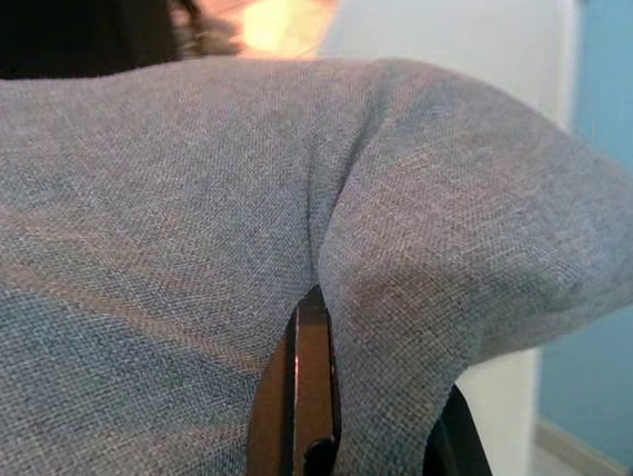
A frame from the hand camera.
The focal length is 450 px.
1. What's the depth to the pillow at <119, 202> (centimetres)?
It's roughly 10.5cm from the lens.
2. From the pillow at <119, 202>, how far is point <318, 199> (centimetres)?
About 4.8cm, straight-line.
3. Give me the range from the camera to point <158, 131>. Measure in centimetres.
It's 12.1cm away.
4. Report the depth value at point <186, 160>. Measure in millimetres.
116mm, roughly.
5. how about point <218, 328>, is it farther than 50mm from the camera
Yes
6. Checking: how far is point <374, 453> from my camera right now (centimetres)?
Estimated at 6.3cm.
